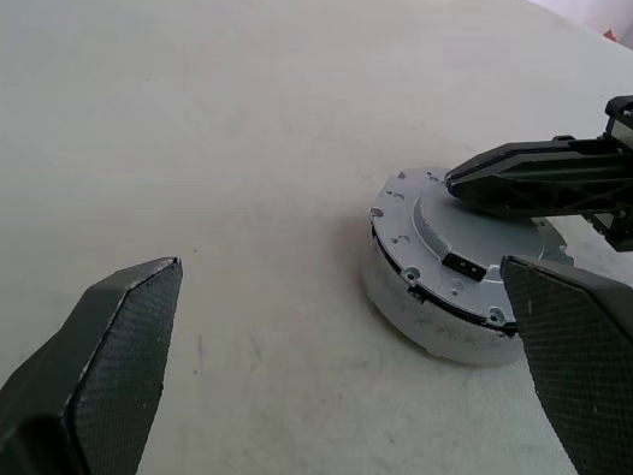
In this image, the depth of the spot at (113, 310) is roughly 0.067 m.
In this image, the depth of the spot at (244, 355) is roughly 0.164 m.
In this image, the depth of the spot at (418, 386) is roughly 0.174 m.
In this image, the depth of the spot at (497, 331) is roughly 0.166 m.
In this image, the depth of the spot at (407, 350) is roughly 0.184 m.
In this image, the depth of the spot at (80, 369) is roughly 0.058 m.
